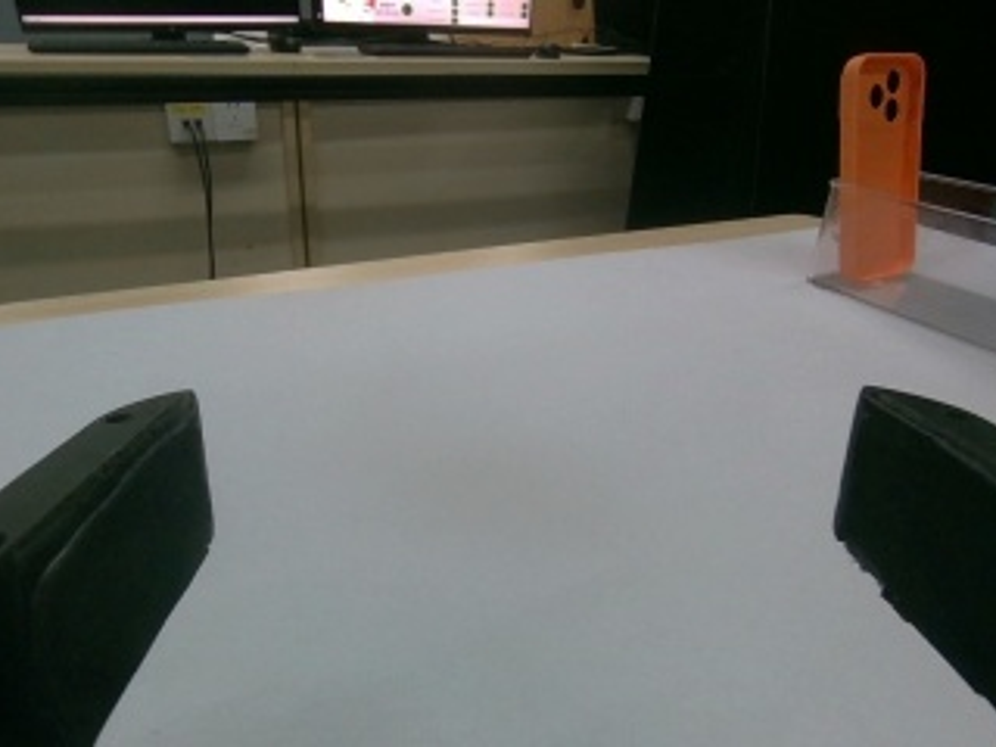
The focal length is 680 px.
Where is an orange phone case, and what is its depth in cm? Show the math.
Pixel: (882, 85)
Edges: (882, 54), (882, 278)
Apparent span = 278 − 54 = 224 px
Physical span ≈ 15.2 cm
Distance from the camera = focal length × physical span / apparent span = 680 × 15.2 / 224 = 46.1 cm
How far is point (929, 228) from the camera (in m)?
0.409
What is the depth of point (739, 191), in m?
1.425
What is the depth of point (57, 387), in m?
0.324
